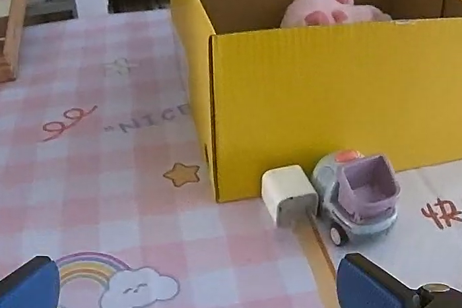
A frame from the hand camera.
If the picture loses rows of pixels from its top, does the pink plush toy outlast the white charger plug?
=> no
Suppose another picture is butted against this photo's right edge. Is the pink plush toy nearer that shared border than the opposite edge?
=> yes
If the white charger plug is ranked as more distant from the camera than the pink plush toy, is that ranking correct or wrong?
=> wrong
